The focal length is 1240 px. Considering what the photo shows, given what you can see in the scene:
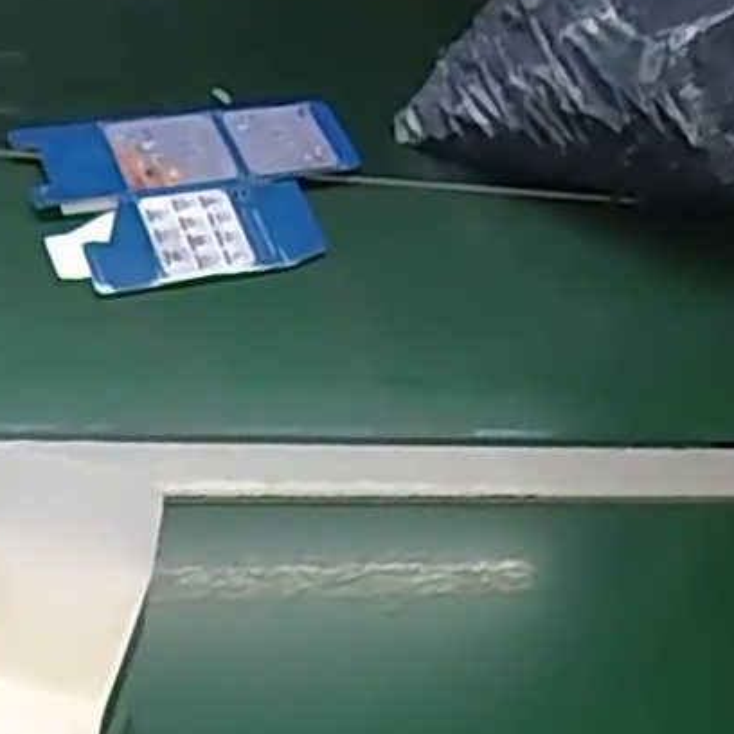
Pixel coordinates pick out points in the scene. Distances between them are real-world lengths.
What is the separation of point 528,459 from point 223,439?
0.192m

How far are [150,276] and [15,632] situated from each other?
0.306 metres

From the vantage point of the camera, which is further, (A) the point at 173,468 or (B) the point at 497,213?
(B) the point at 497,213

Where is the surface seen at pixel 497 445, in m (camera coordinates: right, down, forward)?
(0.083, 0.050, 0.783)

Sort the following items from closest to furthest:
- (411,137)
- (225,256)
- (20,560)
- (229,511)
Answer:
1. (20,560)
2. (229,511)
3. (225,256)
4. (411,137)

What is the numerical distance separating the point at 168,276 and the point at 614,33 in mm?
358

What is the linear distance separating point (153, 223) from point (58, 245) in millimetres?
64

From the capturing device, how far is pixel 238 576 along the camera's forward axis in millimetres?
685

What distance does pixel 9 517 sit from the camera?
20.75 inches

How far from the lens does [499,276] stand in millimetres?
1057

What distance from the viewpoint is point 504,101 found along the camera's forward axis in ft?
2.962

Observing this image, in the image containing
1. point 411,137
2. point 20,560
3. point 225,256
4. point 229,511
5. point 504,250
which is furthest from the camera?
point 504,250

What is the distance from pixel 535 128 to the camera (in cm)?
90.0

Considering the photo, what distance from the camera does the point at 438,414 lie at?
2.612ft

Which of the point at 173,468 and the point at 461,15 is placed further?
the point at 461,15

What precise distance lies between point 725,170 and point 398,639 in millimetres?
416

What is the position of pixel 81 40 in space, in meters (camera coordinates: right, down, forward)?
(-0.226, -0.259, 1.003)

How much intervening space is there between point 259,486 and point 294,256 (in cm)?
18.9

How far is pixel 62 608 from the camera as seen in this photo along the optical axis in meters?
0.544

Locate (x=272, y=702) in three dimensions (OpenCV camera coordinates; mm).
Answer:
(-52, 184, 676)

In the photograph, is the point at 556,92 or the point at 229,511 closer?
the point at 229,511

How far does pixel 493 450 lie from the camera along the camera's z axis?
78.2 centimetres

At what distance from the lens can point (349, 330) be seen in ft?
3.160
